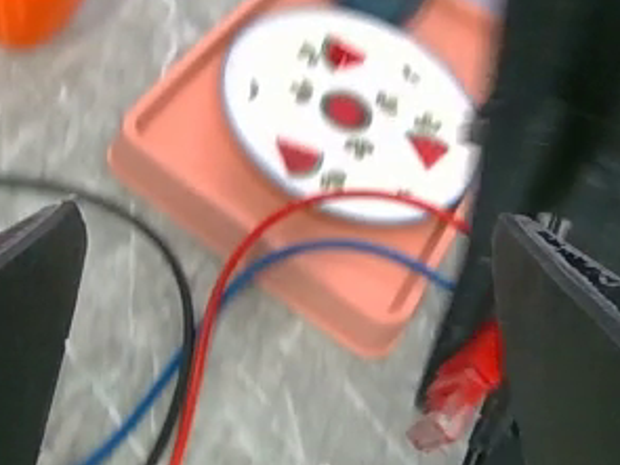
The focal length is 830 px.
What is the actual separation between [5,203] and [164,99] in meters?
0.13

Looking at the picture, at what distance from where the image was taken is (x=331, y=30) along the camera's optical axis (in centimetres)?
65.7

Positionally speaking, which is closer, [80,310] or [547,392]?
[547,392]

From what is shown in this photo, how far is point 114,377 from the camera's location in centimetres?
48.4

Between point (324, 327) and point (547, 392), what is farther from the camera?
point (324, 327)

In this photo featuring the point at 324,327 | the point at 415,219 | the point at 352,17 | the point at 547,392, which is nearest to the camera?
the point at 547,392

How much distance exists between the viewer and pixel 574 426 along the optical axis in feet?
0.34

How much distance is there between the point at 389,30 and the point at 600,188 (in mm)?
503

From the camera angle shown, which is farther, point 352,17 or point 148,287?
point 352,17

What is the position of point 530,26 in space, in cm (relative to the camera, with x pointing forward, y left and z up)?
(18.8, -5.2, 4.8)

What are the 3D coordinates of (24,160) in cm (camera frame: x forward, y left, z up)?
(53.9, 18.7, 4.7)

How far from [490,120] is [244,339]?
342mm

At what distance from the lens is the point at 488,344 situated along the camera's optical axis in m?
0.21

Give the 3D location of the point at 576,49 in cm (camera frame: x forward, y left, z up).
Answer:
(18.8, -6.3, 4.3)

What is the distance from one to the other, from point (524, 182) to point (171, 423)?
31.9 centimetres

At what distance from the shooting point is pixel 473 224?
21.3 centimetres

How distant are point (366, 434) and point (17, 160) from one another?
0.28 meters

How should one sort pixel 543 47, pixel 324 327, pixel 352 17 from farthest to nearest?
pixel 352 17 → pixel 324 327 → pixel 543 47

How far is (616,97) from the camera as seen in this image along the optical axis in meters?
0.20

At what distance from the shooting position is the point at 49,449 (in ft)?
1.49

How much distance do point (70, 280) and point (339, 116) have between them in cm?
48.0

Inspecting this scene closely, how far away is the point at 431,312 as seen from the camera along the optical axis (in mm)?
578

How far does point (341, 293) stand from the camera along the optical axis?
519mm
